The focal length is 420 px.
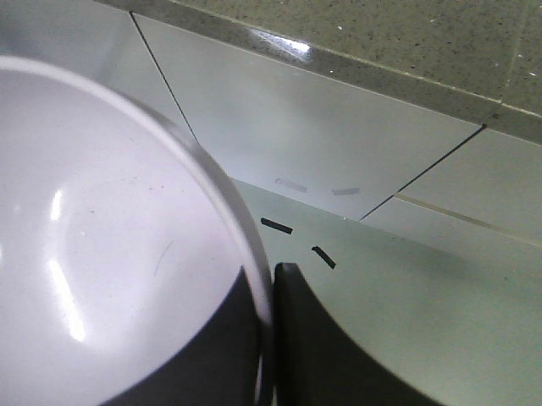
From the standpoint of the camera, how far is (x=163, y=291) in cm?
16.0

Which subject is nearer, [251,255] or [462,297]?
[251,255]

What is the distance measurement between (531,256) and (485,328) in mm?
384

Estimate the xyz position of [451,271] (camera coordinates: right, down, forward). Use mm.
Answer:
(511, 227, 1172)

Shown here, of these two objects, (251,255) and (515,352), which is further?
(515,352)

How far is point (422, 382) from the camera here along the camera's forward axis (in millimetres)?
1097

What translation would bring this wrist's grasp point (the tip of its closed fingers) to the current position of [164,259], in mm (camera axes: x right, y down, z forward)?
(-39, -4, 37)

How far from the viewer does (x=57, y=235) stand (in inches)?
6.42

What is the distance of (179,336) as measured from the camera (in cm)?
15.6

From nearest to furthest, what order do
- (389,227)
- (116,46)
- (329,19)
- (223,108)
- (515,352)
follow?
(329,19), (116,46), (223,108), (389,227), (515,352)

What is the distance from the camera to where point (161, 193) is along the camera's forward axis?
14.5 cm

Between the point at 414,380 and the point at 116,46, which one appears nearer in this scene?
the point at 116,46

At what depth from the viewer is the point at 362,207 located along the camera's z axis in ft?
3.128

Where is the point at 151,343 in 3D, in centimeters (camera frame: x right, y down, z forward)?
(-4.4, 5.8, 16.0)

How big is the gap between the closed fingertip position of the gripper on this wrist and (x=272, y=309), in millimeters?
20

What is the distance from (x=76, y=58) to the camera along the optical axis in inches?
26.89

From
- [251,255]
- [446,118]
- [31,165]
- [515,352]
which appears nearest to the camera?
[251,255]

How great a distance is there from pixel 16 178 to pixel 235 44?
0.338m

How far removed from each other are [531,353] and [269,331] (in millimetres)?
1308

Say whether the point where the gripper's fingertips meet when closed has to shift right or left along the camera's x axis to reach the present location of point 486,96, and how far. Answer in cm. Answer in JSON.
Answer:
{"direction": "right", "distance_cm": 19.3}

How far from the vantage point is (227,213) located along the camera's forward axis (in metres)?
0.101

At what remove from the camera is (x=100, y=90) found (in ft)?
0.349

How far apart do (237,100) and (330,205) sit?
0.525 meters

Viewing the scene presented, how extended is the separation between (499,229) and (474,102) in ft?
1.492

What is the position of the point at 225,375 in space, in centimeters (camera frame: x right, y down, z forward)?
(-0.7, 2.9, 6.6)

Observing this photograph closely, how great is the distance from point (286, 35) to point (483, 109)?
195 millimetres

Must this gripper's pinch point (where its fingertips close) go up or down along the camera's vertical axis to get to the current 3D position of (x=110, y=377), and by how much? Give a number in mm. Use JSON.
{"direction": "down", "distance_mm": 40}
